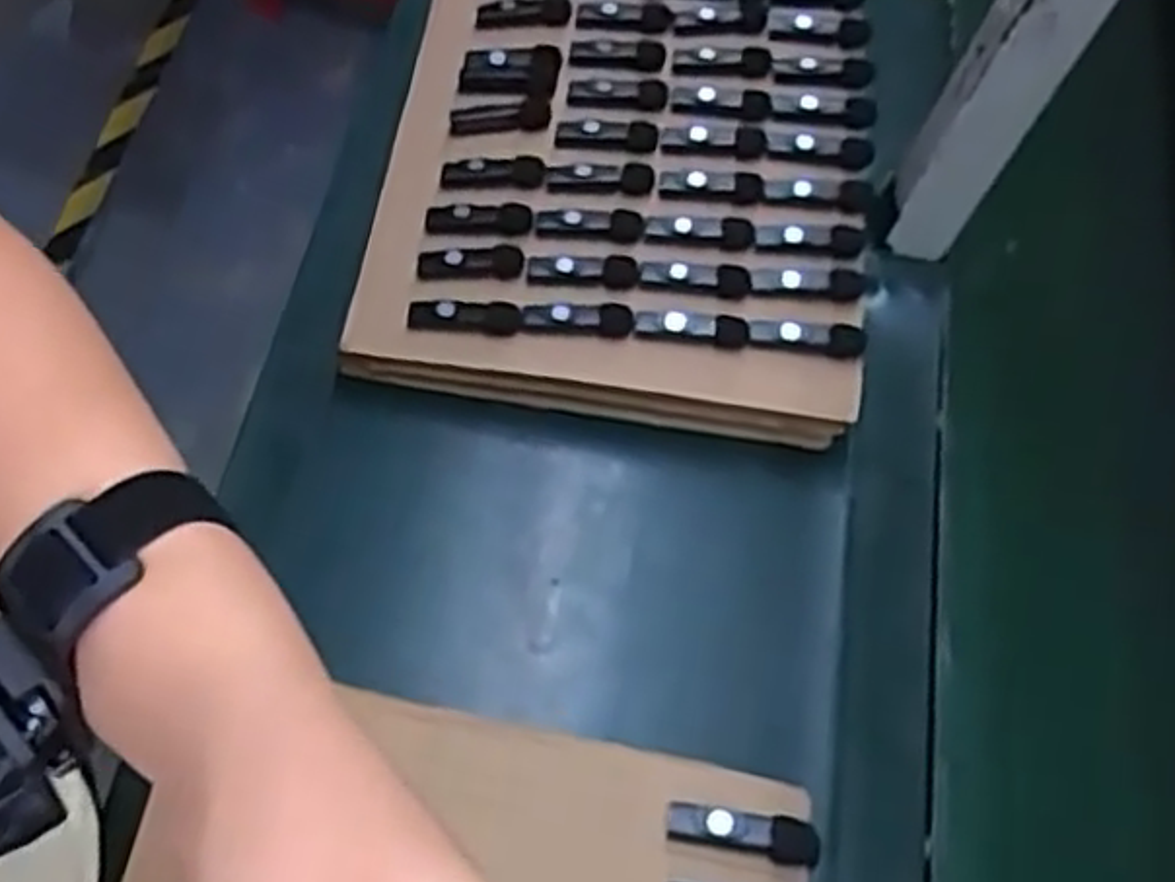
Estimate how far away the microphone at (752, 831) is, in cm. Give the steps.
Opposite edges: (666, 814), (820, 849)
Actual span across the view ≈ 7.0 cm
Apparent span = √((820 − 666)² + (849 − 814)²) = 158 px
Focal length ≈ 1210 px
Depth = focal length × actual span ÷ apparent span = 1210 × 7.0 ÷ 158 = 53.6 cm
